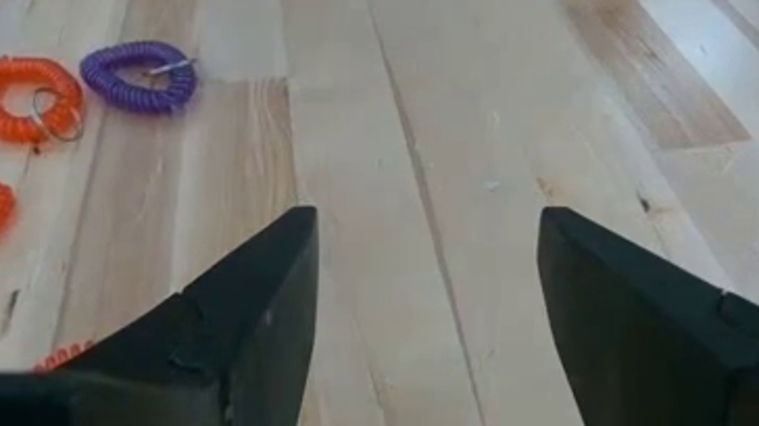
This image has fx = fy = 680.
**For the red spring keychain at (49, 124) to be kept by the crop, which half of the frame should be trimmed off, left or right?
A) left B) right**
B

**Which direction, right or left, would you tug the red spring keychain at (49, 124) to get it farther from the middle of the image?
A) right B) left**
B

